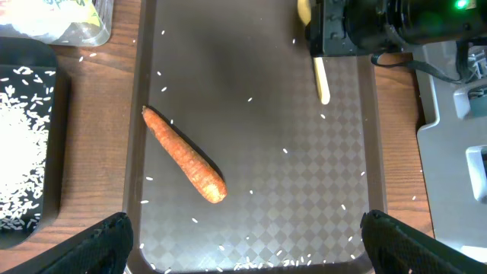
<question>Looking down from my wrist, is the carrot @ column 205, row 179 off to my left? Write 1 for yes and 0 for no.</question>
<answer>1</answer>
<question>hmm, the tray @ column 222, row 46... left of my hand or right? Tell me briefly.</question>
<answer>Left.</answer>
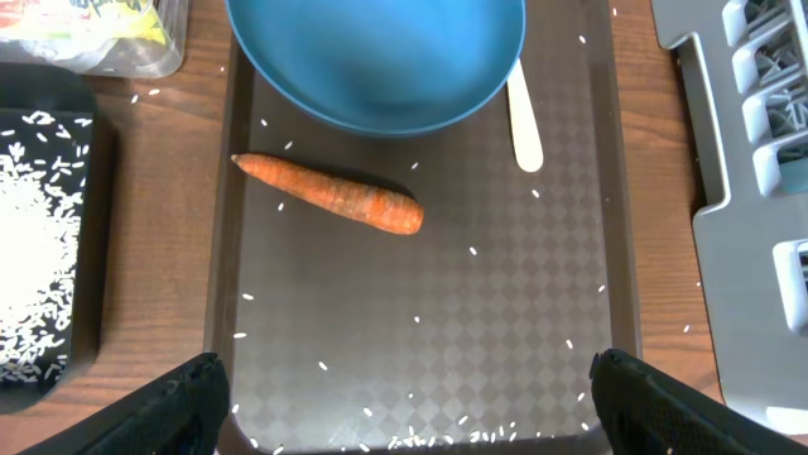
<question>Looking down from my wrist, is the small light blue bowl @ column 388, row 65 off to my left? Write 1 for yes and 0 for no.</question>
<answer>1</answer>
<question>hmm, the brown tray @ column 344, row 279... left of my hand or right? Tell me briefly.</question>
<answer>Left.</answer>
